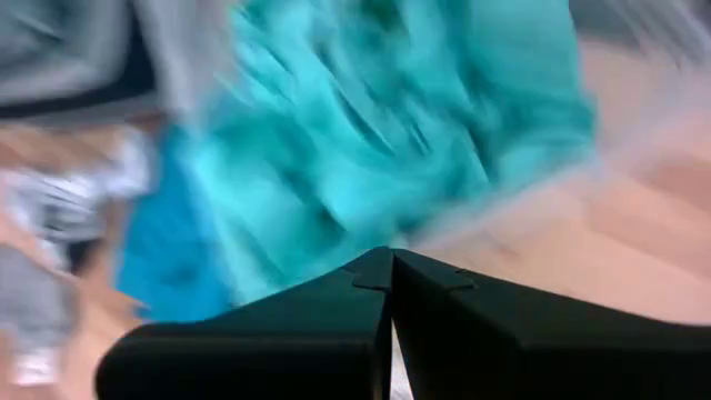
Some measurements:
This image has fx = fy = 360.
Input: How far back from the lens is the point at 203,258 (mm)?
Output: 317 millimetres
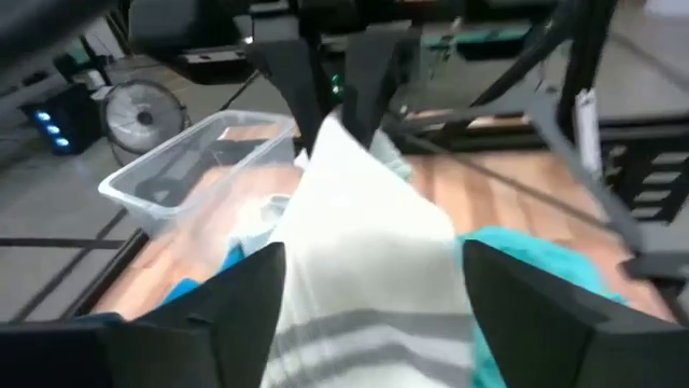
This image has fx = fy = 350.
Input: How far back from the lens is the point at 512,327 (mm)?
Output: 81 millimetres
